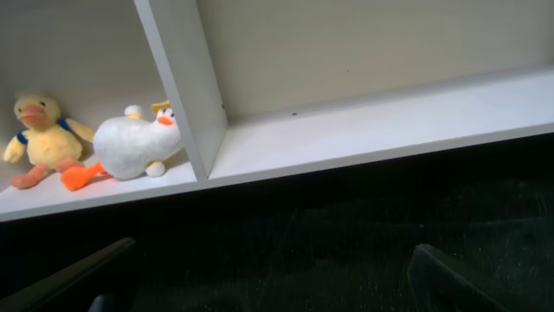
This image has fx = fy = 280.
Should I advise someone starting from the white plush duck at (130, 148) to search to the left in the image for the yellow plush duck at (39, 134)?
(A) yes
(B) no
Answer: (A)
To set a sponge in the opposite half of the image from the white plush duck at (130, 148), should the robot put it in the left or right half?
(A) left
(B) right
Answer: (B)
